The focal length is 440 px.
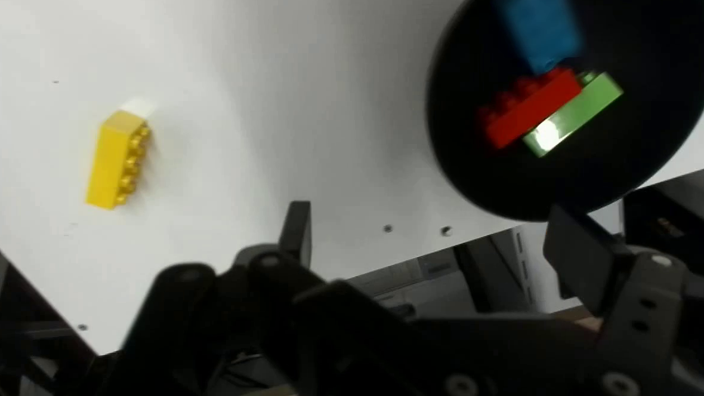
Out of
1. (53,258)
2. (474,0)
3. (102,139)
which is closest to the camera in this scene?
(474,0)

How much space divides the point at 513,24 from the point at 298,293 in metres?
0.239

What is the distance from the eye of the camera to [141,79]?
11.73 inches

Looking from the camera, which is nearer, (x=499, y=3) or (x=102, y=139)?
(x=499, y=3)

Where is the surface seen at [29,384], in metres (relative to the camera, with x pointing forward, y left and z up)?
(1.510, 1.116, -0.645)

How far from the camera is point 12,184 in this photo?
329 mm

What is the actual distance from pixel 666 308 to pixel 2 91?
37.7 cm

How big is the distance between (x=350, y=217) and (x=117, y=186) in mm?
175

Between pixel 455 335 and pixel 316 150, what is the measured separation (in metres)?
0.256

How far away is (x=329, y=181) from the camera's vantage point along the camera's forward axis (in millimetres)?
346

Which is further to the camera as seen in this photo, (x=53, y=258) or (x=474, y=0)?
(x=53, y=258)

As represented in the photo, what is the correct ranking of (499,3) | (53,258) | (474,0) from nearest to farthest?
1. (474,0)
2. (499,3)
3. (53,258)

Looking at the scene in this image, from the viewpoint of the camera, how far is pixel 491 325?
0.094 meters

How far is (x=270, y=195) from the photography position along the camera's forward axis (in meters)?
0.348

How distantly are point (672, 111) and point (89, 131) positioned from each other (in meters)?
0.392

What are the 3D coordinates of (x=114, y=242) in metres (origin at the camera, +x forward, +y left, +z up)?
(0.361, 0.196, -0.037)

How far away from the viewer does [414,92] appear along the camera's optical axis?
12.40 inches

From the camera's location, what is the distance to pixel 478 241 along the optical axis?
3.708 ft

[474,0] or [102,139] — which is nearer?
[474,0]

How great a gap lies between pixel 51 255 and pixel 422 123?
32.3 cm

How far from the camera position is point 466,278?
111.6 centimetres

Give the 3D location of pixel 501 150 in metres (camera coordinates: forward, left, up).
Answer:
(0.325, -0.111, 0.035)

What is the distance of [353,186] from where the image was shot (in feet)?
1.147
